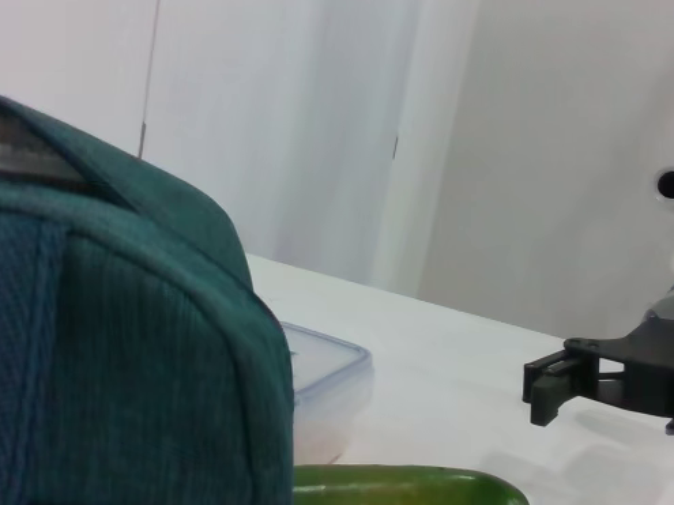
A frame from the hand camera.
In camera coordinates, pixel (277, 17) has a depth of 0.925 metres.
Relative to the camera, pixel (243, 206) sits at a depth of 0.986 metres.
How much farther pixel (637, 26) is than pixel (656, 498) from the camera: 0.920 metres.
